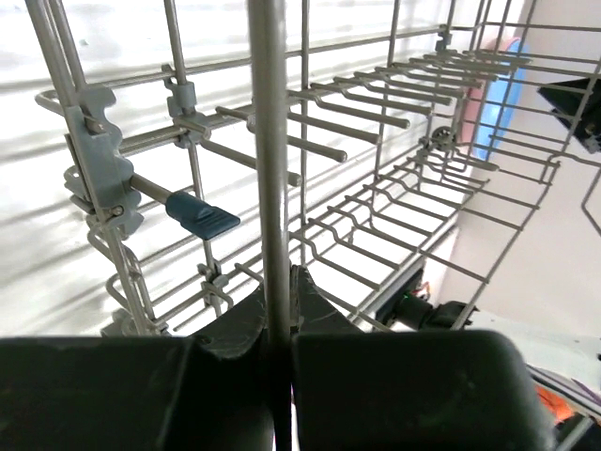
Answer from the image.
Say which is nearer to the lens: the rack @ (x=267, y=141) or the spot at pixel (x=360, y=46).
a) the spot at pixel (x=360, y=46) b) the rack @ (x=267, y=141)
b)

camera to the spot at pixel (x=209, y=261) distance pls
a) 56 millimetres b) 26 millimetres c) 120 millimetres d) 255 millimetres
d)

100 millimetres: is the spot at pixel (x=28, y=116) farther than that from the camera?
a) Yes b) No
a)

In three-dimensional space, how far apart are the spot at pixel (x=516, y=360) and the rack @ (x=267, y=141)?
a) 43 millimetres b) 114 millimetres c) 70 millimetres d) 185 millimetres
a)

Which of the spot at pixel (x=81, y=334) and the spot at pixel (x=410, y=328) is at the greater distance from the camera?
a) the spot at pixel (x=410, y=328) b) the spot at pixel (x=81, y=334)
a)

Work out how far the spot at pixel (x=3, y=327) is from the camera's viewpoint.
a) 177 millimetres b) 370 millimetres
a)

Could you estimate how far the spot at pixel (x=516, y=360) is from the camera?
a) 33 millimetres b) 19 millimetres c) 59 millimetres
a)

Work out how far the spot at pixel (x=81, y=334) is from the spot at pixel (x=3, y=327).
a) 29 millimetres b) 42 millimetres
b)

